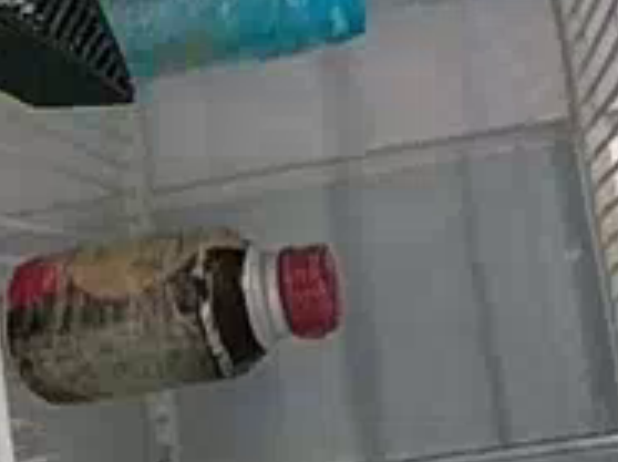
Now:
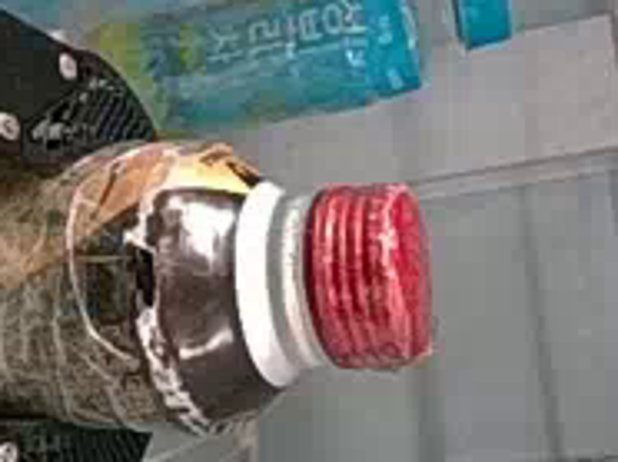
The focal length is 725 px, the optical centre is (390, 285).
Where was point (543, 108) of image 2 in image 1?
[484, 79]
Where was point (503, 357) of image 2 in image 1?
[445, 341]
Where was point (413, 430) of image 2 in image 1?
[351, 422]
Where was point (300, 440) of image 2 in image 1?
[228, 437]
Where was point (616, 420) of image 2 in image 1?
[563, 403]
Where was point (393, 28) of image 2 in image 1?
out of view
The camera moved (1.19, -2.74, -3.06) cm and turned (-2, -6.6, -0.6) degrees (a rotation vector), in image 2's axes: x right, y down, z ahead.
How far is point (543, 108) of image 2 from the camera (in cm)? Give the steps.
Same point in image 1: (484, 79)
Lens distortion: small
Without the rotation = (484, 79) rotated by (2, 6.6, 0.6) degrees = (574, 48)
Shift in y = 48 − 108 = -60 px
Pixels from centre = 48 − 285 = -237 px
Depth = (focal length × move down − pixels from centre × move ahead) ÷ shift = (725 × (-2.74) − (-237) × (-3.06)) ÷ (-60) = (-1986.5 − 725.22) ÷ (-60) = -2711.72 ÷ (-60) = 45.2 cm
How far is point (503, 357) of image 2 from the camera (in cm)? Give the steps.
Same point in image 1: (445, 341)
Lens distortion: small
Without the rotation = (445, 341) rotated by (2, 6.6, 0.6) degrees = (529, 317)
Shift in y = 317 − 357 = -40 px
Pixels from centre = 317 − 285 = 32 px
Depth = (focal length × move down − pixels from centre × move ahead) ÷ shift = (725 × (-2.74) − 32 × (-3.06)) ÷ (-40) = (-1986.5 − (-97.92)) ÷ (-40) = -1888.58 ÷ (-40) = 47.2 cm
